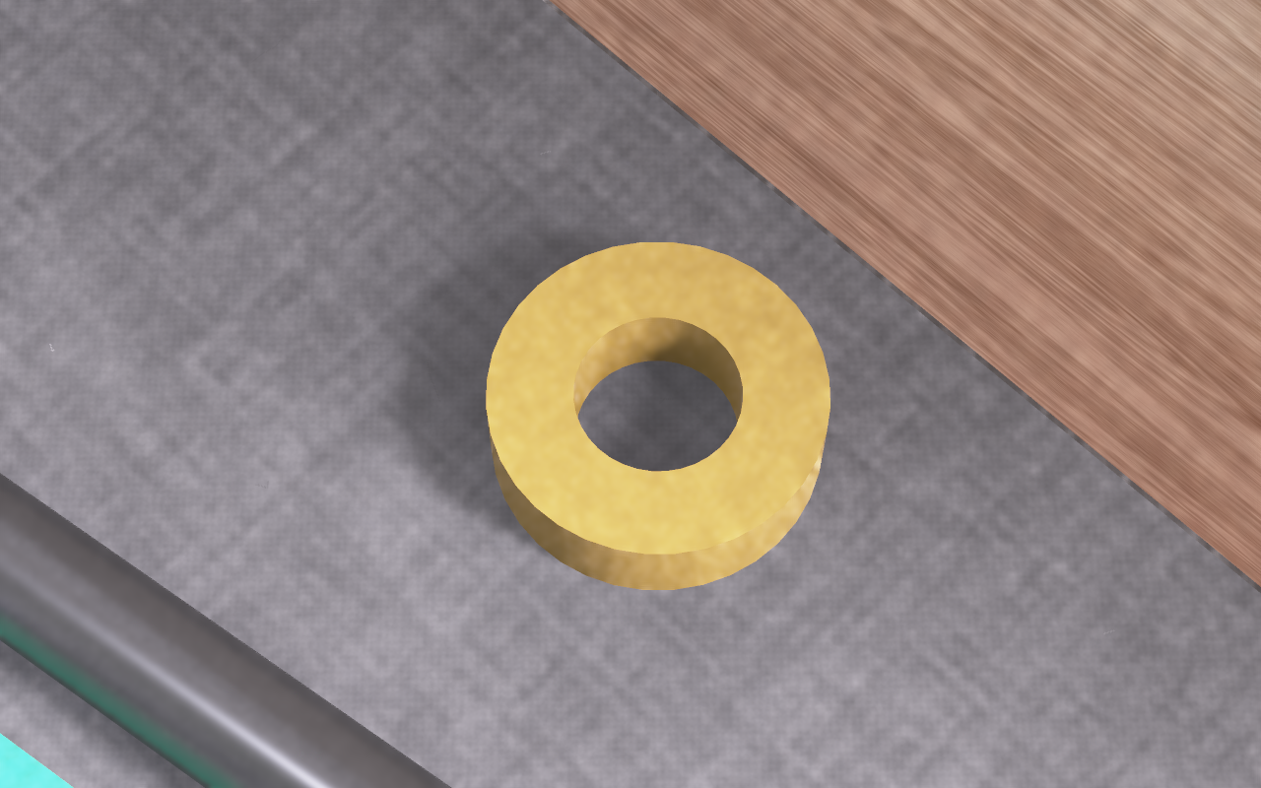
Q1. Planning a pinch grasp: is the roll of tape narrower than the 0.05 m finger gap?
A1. nope

